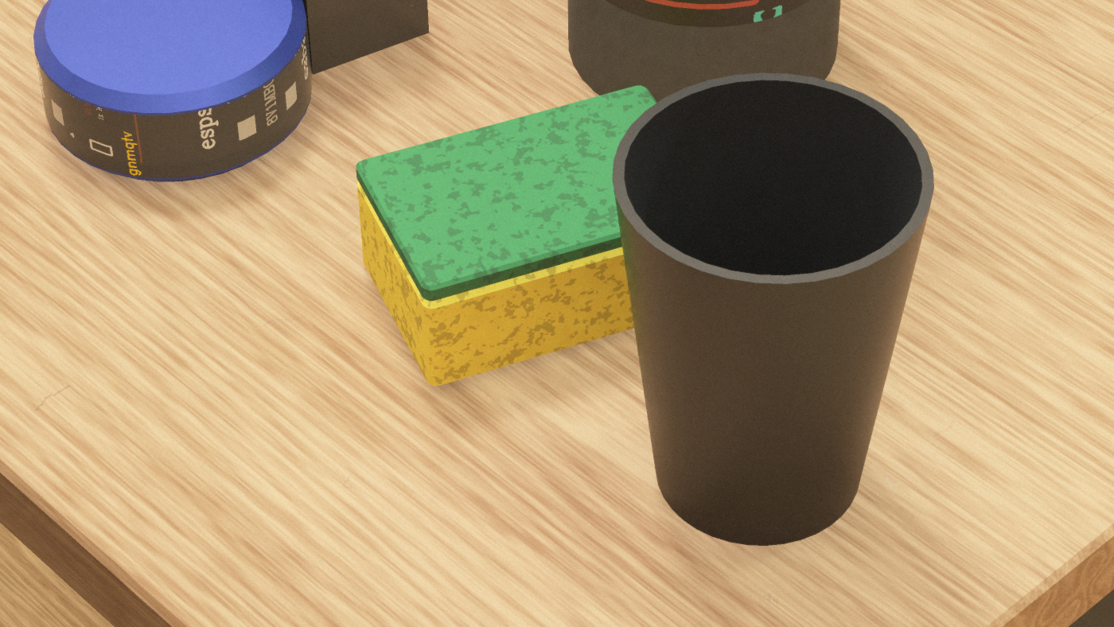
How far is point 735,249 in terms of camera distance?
802mm

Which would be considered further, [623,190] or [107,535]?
[107,535]

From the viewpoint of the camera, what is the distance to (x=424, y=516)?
0.81 m

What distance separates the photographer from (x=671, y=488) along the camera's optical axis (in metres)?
0.80

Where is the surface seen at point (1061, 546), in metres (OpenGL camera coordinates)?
(0.137, -0.063, -0.796)

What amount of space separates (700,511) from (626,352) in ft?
0.24

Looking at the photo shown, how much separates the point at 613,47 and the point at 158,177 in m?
0.15

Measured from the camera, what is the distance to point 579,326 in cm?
84.8

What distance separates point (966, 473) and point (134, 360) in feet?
0.79

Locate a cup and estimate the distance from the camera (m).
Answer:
(764, 346), 0.732 m

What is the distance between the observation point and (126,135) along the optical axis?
0.89m

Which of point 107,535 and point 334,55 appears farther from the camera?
point 334,55

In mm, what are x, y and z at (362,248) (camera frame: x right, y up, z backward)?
(-58, 19, -875)

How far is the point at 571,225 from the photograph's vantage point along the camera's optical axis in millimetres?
832

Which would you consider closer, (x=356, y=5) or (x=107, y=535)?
(x=107, y=535)

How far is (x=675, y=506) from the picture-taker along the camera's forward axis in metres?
0.80

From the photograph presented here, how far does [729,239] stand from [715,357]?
0.07m

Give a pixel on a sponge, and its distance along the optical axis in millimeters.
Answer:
(502, 237), 829 millimeters

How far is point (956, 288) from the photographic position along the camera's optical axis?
2.856 feet
